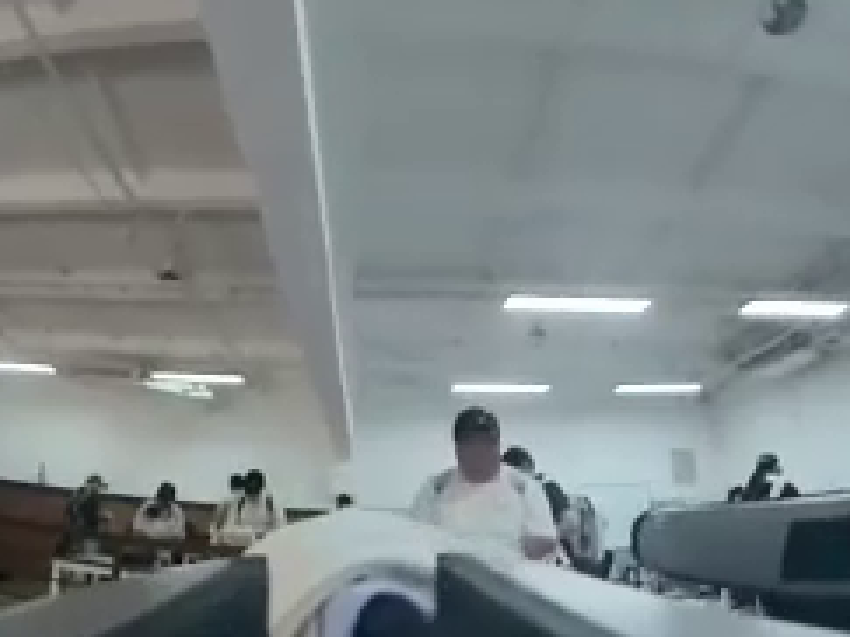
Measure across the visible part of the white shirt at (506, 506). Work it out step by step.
True size ≈ 49.9 cm
Opposite edges: (425, 487), (551, 518)
Size in the image = √((551 − 425)² + (518 − 487)²) = 130 px
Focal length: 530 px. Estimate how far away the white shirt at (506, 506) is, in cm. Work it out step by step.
Depth = focal length × true size / size in the image = 530 × 49.9 / 130 = 203.4 cm
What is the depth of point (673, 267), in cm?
523.7
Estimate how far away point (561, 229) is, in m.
4.677
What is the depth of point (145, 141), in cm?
379.2
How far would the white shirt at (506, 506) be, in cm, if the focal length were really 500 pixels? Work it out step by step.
Depth = focal length × true size / size in the image = 500 × 49.9 / 130 = 191.9 cm
